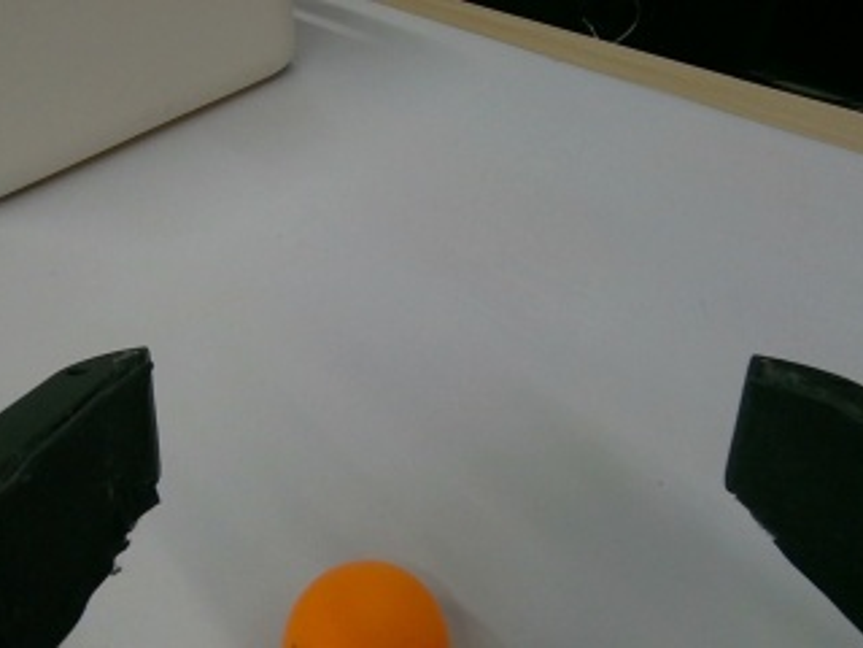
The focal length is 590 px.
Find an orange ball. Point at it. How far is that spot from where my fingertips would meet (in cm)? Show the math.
Where the fingertips would meet: pixel (428, 358), depth ≈ 11.2 cm
Orange ball: pixel (362, 611), depth ≈ 13.1 cm
Ahead = object depth - fingertip depth = 13.1 - 11.2 = 1.9 cm
Right of the fingertips ≈ -1.3 cm
Down from the fingertips ≈ 5.8 cm
Total distance = √(ahead² + right² + down²) = √(1.9² + (-1.3)² + 5.8²) = 6.2 cm
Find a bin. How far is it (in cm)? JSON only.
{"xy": [41, 82], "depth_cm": 28.5}
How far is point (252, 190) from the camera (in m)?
0.302
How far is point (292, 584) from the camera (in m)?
0.169
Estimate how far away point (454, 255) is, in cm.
25.9
